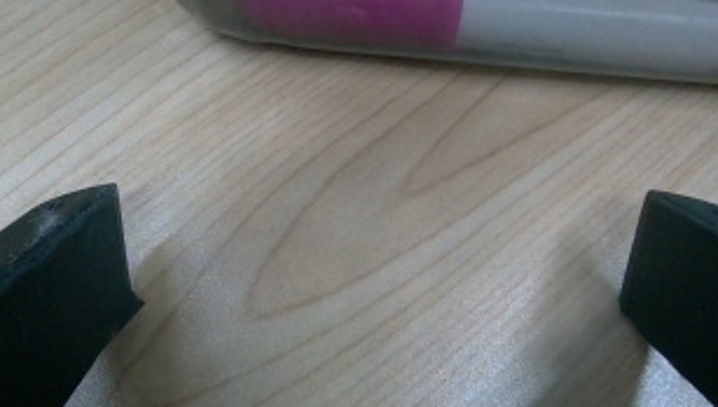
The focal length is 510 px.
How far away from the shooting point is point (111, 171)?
106 mm

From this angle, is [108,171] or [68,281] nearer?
[68,281]

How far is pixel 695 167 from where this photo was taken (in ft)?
0.381

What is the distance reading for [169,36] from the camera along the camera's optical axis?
120 millimetres

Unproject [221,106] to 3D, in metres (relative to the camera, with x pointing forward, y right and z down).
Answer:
(0.114, -0.032, -0.022)

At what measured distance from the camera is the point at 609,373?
3.86 inches

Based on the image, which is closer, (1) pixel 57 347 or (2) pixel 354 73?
(1) pixel 57 347

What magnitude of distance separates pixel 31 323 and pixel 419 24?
87 mm

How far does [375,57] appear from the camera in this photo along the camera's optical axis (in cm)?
12.2

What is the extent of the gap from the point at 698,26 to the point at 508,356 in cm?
7.9

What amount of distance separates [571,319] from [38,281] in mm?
91

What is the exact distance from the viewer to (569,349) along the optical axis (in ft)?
0.325

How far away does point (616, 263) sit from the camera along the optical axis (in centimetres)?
10.6

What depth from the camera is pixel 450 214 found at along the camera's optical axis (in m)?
0.108

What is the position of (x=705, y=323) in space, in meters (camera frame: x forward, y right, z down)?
(0.076, 0.049, 0.017)

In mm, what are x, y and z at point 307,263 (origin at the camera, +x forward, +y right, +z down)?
(102, -10, 12)

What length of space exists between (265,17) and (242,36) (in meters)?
0.010

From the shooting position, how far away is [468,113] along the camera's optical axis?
118 millimetres

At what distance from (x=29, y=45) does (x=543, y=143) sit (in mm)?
124

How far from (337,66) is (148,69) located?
0.147 feet

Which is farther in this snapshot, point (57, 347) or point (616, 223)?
point (616, 223)
